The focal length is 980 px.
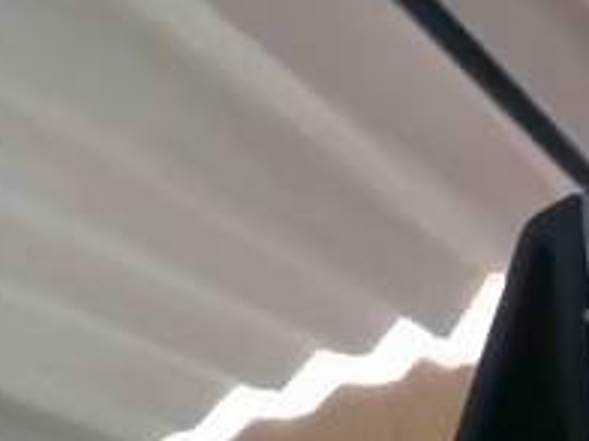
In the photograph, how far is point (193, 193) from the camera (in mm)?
1230

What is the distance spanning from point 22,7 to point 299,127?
0.944 feet

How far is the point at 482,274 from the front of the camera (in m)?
1.343

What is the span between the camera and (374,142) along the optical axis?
112.8 cm

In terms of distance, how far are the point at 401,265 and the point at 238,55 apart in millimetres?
419

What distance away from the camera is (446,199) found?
120.2cm

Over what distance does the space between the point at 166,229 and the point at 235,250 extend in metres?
0.090

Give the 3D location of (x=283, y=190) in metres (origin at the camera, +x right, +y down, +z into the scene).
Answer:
(-0.007, -0.036, 1.220)

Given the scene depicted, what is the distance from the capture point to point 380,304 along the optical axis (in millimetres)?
1417

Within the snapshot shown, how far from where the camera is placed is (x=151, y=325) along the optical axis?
4.895 ft

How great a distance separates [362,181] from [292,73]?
0.630 feet

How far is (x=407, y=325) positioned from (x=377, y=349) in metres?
0.089

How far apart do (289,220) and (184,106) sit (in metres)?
0.225

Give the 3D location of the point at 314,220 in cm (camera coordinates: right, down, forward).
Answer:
(2.9, 0.0, 126.2)

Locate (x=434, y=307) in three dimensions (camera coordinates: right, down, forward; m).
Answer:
(0.202, 0.125, 1.417)

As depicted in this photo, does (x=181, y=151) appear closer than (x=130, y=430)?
Yes

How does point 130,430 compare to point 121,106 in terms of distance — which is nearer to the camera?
point 121,106

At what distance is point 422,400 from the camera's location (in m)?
1.495

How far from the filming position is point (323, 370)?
5.227ft

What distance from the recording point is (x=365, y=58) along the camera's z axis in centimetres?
102.0
